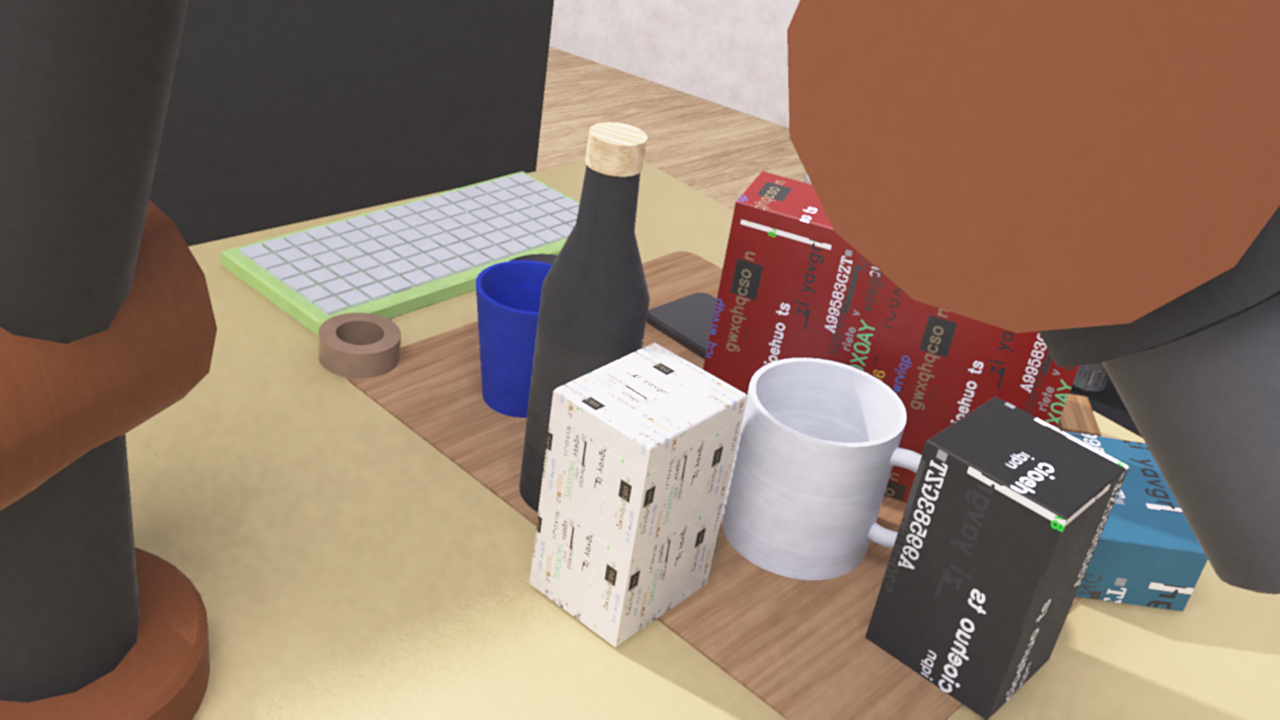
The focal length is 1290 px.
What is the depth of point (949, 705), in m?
0.67
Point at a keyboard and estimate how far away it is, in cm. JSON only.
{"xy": [405, 250], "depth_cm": 98.3}
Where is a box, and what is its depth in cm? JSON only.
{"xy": [634, 489], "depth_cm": 62.2}
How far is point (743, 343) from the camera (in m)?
0.81
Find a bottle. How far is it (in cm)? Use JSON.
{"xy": [589, 289], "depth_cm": 68.1}
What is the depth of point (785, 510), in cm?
71.9
